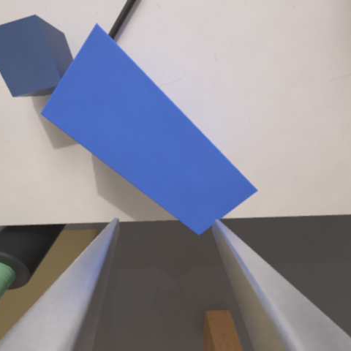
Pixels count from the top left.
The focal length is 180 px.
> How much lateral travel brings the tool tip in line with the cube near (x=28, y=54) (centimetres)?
Left 10.5 centimetres
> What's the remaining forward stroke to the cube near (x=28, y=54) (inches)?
2.4 inches
